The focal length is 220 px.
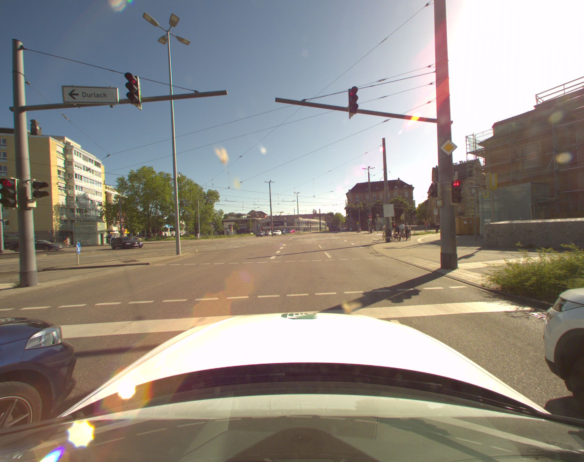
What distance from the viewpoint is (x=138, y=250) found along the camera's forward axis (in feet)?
75.2

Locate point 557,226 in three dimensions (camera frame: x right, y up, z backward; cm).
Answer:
(1247, 14, -1044)

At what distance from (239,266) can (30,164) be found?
7.21 m

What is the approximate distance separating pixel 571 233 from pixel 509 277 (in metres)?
9.30

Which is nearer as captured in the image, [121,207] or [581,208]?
[581,208]

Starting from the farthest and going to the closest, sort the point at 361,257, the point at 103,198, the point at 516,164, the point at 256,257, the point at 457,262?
the point at 103,198 → the point at 516,164 → the point at 256,257 → the point at 361,257 → the point at 457,262

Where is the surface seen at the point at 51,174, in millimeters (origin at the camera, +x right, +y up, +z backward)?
(-51696, 11562, -46213)

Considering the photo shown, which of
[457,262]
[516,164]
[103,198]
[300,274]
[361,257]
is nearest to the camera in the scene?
[300,274]

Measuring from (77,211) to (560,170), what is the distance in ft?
271

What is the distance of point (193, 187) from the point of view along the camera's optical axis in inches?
2721

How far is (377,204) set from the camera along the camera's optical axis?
78641 millimetres

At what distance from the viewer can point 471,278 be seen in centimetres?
635

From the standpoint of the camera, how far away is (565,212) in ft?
61.3

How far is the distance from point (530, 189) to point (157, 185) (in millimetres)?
64089

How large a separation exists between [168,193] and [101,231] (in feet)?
61.7

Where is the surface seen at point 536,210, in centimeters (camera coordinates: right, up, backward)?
(1877, 150, -1705)

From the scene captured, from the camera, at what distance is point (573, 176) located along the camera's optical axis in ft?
68.0

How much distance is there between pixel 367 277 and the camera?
7.01 meters

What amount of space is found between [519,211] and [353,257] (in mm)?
15952

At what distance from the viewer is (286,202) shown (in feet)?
106

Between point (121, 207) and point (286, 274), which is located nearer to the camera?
point (286, 274)

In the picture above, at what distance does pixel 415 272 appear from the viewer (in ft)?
25.0

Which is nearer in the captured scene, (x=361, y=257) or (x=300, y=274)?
(x=300, y=274)
